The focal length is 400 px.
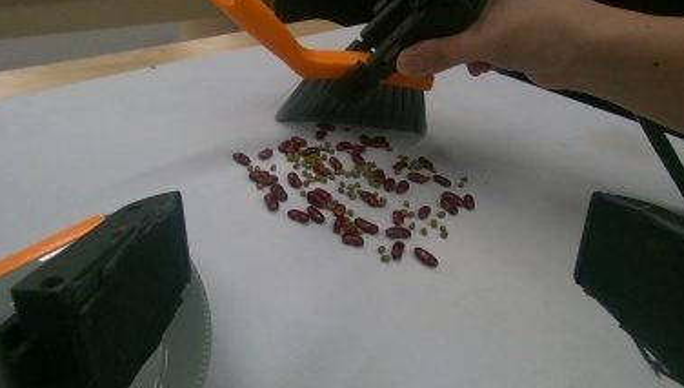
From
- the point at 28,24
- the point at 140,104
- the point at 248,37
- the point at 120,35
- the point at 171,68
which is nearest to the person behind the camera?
the point at 140,104

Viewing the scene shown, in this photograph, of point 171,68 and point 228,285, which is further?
point 171,68

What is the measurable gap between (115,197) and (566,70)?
0.31 metres

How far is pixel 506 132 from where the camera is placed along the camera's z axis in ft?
1.40

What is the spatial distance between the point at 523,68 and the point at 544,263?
0.13 metres

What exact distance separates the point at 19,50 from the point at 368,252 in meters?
1.49

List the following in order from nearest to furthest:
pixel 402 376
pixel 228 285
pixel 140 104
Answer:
pixel 402 376 → pixel 228 285 → pixel 140 104

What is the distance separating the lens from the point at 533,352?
0.685ft

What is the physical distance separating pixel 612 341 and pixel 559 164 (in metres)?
0.20

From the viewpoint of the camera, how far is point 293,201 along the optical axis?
0.911ft

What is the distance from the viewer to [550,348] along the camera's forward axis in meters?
0.21

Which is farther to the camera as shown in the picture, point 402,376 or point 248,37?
point 248,37

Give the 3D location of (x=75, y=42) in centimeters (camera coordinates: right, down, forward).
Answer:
(-90.0, -51.0, 132.1)

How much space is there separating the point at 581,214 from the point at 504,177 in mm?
66

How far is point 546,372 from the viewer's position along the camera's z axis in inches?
7.88

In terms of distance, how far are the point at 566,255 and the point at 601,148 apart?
22.0cm

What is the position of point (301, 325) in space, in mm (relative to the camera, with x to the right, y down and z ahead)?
(-21, 67, 200)

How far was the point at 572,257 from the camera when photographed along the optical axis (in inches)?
10.84

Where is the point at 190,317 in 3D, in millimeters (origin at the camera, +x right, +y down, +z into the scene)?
(-65, 53, 166)

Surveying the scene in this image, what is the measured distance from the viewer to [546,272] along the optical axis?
259mm

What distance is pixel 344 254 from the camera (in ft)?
0.80

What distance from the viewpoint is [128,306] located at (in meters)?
0.07

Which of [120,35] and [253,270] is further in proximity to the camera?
[120,35]
